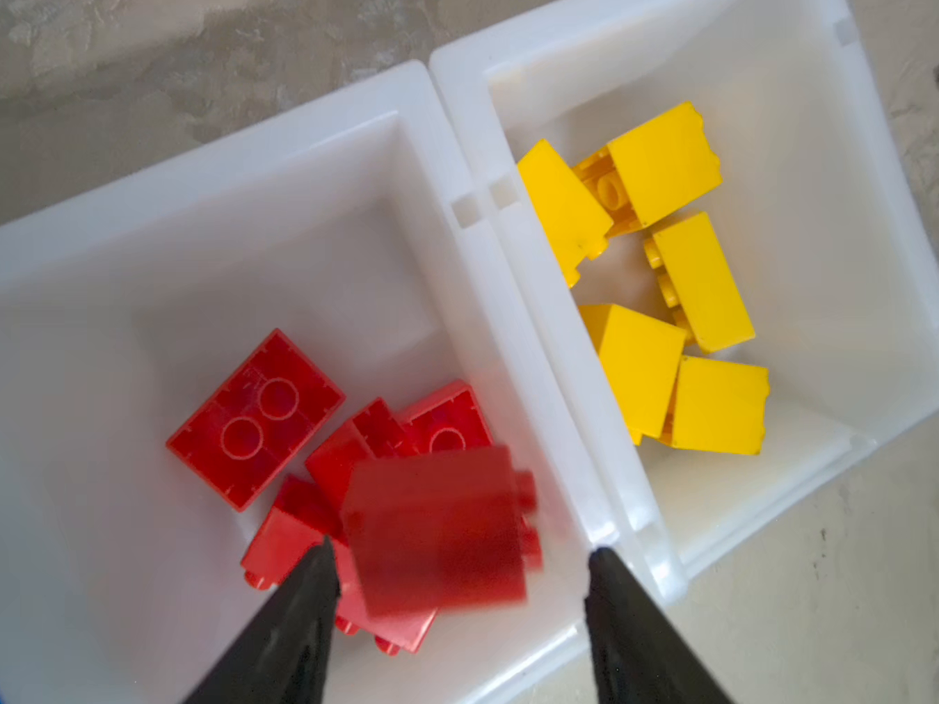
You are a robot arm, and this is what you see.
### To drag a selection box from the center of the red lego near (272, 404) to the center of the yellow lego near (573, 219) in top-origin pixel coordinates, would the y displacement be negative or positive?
negative

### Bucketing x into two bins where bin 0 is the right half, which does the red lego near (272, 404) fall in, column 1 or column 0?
column 1

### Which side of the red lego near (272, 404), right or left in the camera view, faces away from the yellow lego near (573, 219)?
left

